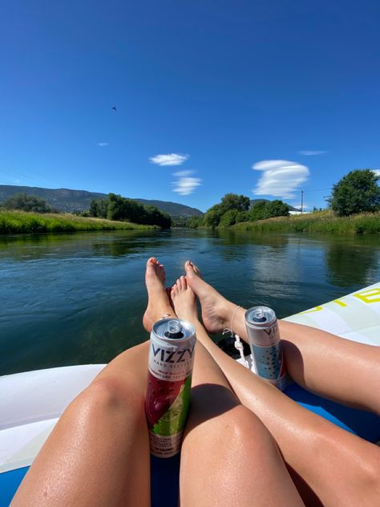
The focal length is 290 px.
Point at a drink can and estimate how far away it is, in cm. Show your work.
Pixel: (169, 384)
Edges: (163, 456), (174, 318)
Span in pixels = √((174 - 163)² + (456 - 318)²) = 138 px
True span ≈ 14.9 cm
Distance = focal length · true span / span in pixels = 290 · 14.9 / 138 = 31.3 cm
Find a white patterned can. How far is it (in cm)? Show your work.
Pixel: (266, 345)
Edges: (256, 306), (281, 390)
Span in pixels = √((281 - 256)² + (390 - 306)²) = 88 px
True span ≈ 14.6 cm
Distance = focal length · true span / span in pixels = 290 · 14.6 / 88 = 48.1 cm
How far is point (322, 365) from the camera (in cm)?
45.6
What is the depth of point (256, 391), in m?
0.398
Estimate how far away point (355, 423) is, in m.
0.444
